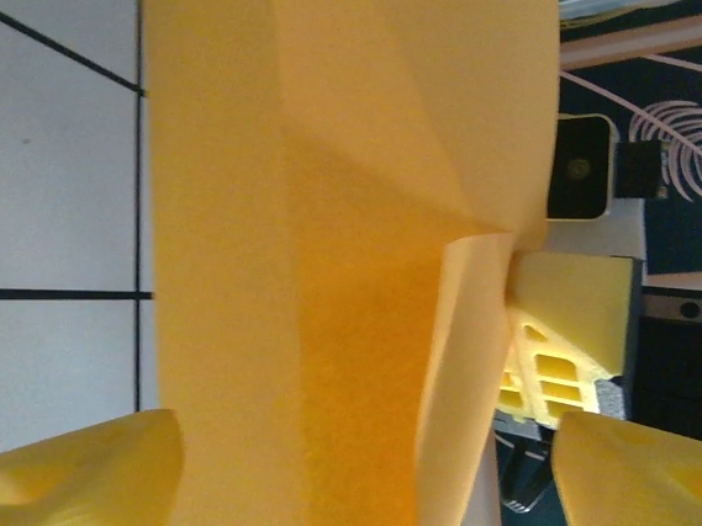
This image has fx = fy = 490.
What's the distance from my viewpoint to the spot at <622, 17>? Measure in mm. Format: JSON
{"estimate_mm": 692}
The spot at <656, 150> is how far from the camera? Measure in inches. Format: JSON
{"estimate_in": 7.5}
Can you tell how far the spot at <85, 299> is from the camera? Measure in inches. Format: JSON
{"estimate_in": 7.9}
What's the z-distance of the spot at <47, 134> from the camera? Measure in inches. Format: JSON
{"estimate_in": 7.5}
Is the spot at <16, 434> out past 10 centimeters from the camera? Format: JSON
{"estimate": true}
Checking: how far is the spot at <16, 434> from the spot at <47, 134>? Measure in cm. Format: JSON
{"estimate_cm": 11.2}
